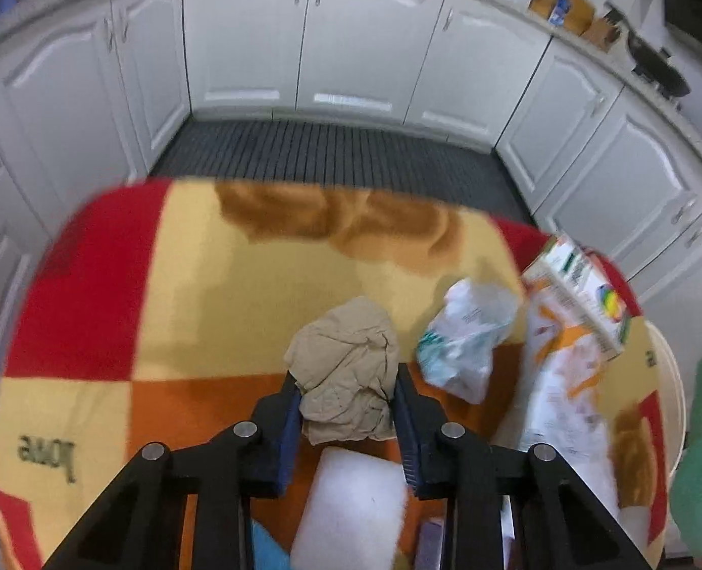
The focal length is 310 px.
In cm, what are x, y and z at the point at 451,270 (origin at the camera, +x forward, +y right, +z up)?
(20.1, 6.7, 1.0)

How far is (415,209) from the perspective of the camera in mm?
226

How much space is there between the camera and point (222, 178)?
931mm

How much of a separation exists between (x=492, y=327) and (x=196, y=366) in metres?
0.151

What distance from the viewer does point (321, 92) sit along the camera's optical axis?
1.066 meters

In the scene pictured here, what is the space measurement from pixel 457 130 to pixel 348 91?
512 millimetres

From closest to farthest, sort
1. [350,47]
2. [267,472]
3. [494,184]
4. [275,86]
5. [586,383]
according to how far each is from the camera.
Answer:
[267,472]
[586,383]
[350,47]
[275,86]
[494,184]

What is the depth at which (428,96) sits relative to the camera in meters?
1.079

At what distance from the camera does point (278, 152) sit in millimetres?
1044

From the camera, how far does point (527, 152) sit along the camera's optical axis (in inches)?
41.24

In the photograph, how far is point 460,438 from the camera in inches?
2.90

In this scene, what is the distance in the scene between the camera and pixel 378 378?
0.109m

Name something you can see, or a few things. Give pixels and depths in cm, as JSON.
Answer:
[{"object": "crumpled brown paper", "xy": [347, 367], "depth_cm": 11.0}]

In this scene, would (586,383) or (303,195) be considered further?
(303,195)

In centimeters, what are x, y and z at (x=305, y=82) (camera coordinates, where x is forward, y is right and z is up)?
(102.3, -17.3, 79.4)

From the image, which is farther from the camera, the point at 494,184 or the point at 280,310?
the point at 494,184

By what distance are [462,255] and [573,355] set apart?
0.369 feet

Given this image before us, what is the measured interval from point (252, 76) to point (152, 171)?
0.525 metres
